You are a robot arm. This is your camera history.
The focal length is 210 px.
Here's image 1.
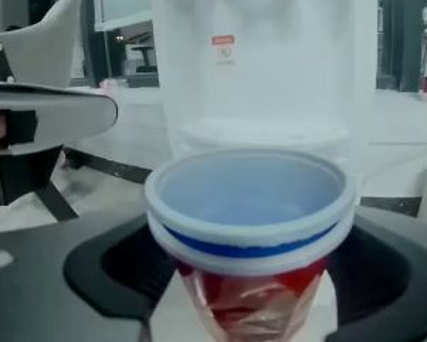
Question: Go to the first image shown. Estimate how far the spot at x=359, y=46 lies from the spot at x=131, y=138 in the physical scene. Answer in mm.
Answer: 880 mm

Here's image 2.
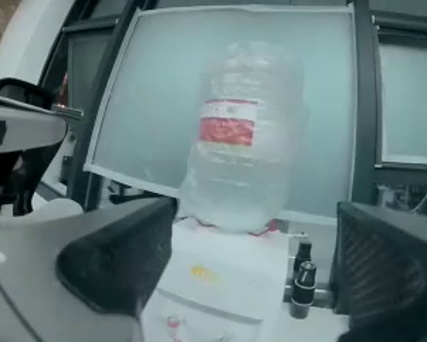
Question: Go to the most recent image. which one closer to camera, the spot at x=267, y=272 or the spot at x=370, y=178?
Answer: the spot at x=267, y=272

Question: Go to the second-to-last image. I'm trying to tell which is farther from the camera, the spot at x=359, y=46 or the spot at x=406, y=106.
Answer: the spot at x=406, y=106

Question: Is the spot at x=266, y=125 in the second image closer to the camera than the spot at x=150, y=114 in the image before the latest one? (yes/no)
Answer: yes

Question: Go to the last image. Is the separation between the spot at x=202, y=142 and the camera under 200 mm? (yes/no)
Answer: no

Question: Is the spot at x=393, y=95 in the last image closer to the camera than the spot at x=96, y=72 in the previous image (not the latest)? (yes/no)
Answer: yes

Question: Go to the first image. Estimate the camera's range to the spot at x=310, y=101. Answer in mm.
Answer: 250 mm

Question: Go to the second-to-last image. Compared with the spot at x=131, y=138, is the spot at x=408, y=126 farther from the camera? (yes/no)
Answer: no

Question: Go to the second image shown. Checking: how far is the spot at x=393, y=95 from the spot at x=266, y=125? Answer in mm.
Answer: 920 mm

